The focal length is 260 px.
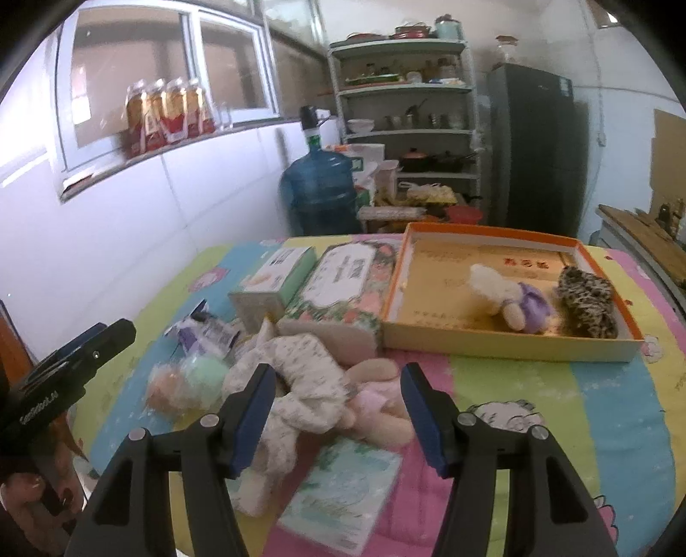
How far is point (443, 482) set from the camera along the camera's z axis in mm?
136

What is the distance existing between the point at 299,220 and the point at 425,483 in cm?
104.3

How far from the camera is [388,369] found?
0.605ft

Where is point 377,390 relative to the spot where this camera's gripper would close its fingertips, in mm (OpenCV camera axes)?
(24, 27, 45)

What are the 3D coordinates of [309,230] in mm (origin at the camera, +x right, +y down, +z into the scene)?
(-128, -289, 1066)

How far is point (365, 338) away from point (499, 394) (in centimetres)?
12.4

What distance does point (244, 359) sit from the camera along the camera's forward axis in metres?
0.198

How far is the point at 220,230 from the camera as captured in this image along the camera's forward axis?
0.639 meters

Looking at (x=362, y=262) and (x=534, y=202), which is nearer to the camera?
(x=362, y=262)

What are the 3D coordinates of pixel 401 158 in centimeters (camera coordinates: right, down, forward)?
(46.8, -106.9, 175.5)

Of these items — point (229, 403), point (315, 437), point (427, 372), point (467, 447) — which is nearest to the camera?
point (467, 447)

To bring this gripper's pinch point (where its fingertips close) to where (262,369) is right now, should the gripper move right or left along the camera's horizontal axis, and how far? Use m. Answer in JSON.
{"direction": "left", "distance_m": 0.034}

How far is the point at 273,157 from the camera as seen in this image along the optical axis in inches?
33.85

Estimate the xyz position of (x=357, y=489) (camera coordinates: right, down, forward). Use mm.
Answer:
(10, 112, 125)

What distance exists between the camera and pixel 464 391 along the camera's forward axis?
0.188m

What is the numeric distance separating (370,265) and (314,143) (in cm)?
84.3

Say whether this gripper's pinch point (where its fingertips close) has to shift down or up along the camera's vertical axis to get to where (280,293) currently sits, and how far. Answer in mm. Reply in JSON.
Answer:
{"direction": "up", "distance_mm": 42}

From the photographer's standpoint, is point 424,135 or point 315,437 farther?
point 424,135

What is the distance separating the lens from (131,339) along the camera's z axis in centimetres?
13.9

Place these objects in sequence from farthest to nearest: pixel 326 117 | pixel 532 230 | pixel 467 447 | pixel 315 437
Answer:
pixel 532 230 > pixel 326 117 > pixel 315 437 > pixel 467 447

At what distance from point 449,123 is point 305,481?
2.243 m

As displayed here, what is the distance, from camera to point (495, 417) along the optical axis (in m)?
0.163

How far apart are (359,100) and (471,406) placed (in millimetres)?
2258

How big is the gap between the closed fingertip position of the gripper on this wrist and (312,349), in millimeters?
63

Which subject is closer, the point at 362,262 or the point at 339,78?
the point at 362,262

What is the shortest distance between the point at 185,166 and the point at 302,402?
0.609 meters

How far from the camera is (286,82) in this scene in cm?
117.1
